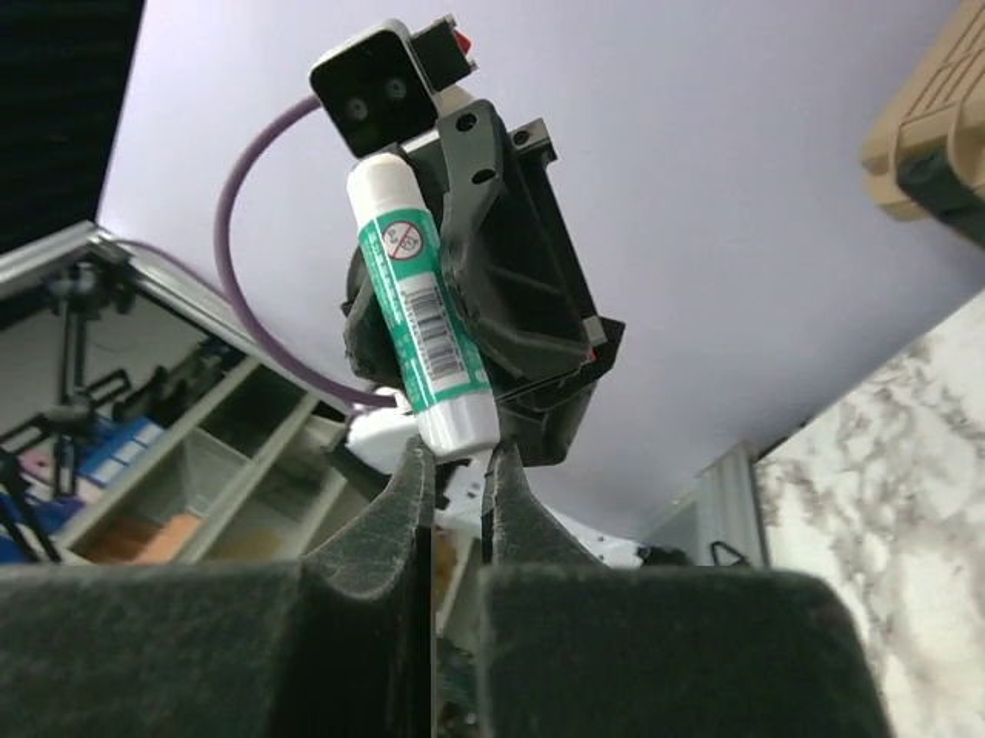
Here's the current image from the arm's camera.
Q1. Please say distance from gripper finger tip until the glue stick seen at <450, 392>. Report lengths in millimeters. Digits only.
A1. 21

